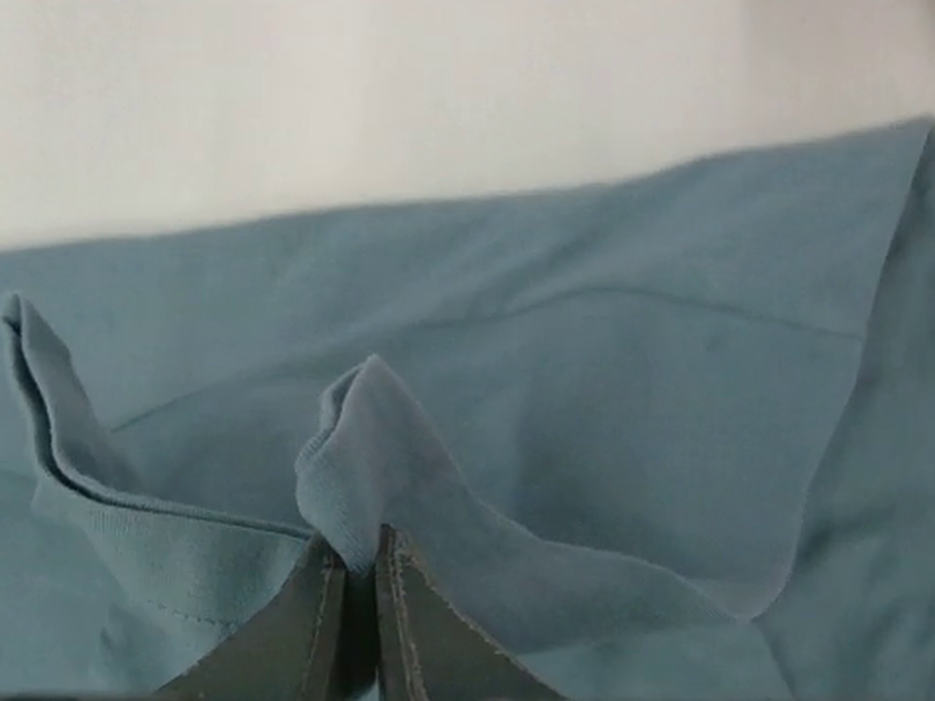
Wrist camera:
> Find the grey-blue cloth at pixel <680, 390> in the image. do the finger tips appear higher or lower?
Lower
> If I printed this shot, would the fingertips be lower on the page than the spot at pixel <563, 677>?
No
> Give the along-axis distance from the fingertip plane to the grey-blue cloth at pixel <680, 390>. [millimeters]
Roughly 91 millimeters
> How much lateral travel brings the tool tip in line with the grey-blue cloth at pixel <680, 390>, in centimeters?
Right 9.2 centimeters
